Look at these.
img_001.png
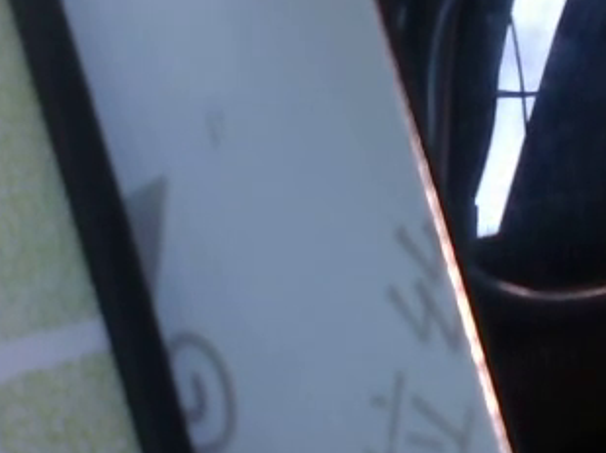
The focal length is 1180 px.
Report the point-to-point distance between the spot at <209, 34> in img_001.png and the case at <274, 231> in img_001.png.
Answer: Approximately 0.5 inches.
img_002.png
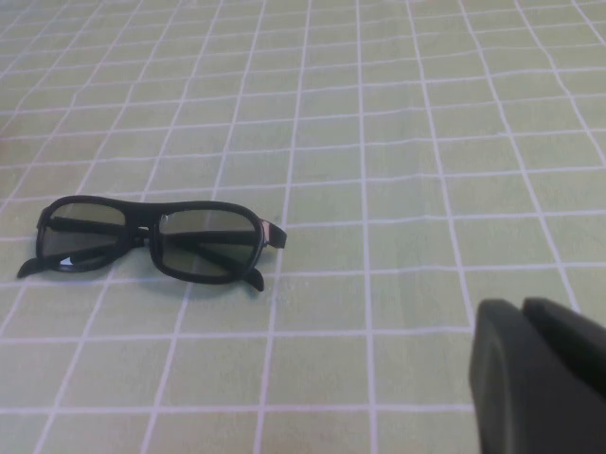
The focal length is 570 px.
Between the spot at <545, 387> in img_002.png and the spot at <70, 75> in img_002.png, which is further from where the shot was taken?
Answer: The spot at <70, 75> in img_002.png, it's more distant.
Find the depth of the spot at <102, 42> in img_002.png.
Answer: Maybe 22.8 inches.
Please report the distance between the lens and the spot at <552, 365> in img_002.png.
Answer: Somewhere near 3.3 inches.
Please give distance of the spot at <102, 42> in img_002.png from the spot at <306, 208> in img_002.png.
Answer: About 13.8 inches, straight-line.
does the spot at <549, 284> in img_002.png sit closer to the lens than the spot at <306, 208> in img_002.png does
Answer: Yep.
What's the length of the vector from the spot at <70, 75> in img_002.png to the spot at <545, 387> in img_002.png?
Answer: 21.5 inches or so.
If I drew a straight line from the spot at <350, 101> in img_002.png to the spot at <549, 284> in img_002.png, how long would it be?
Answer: Approximately 8.7 inches.
